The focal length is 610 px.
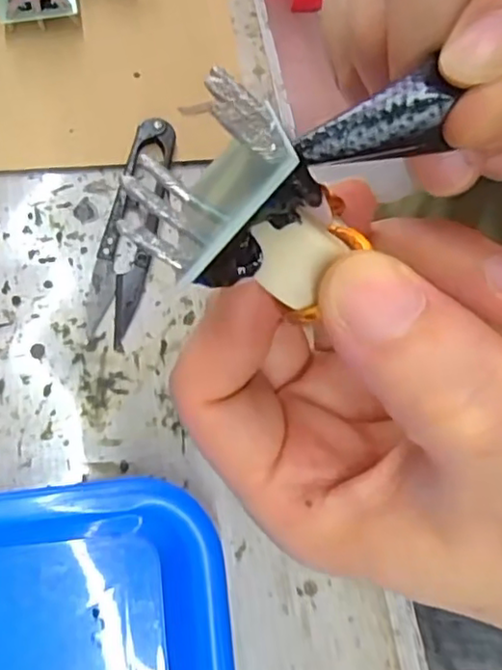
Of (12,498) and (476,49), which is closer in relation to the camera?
(476,49)

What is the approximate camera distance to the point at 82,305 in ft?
0.860

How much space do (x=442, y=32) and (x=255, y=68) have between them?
0.215 metres

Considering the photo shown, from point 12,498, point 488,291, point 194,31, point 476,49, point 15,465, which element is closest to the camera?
point 476,49

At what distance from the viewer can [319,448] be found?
136 millimetres

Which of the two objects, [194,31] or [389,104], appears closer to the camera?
[389,104]

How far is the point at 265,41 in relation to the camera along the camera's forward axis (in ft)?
1.004

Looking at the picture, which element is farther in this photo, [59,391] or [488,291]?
[59,391]

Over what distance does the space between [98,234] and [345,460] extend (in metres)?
0.173

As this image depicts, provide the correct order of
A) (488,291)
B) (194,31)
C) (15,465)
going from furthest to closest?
(194,31)
(15,465)
(488,291)

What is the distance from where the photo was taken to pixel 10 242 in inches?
10.21

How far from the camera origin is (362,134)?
106 mm

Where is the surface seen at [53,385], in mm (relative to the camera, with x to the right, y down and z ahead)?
(-83, 20, 253)

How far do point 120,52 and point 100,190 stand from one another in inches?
2.92

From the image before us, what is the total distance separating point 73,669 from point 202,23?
0.949 feet

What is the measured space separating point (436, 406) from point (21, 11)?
27.1 cm

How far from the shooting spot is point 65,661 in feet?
0.779

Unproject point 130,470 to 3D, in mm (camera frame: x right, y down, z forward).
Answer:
(-50, 52, 255)

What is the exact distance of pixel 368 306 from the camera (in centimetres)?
9.5

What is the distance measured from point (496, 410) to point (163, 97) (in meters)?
0.240

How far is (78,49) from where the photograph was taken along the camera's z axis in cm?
27.6

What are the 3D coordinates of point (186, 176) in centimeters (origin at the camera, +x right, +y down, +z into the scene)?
(-3.1, -7.7, 28.4)

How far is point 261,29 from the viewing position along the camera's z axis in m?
0.306
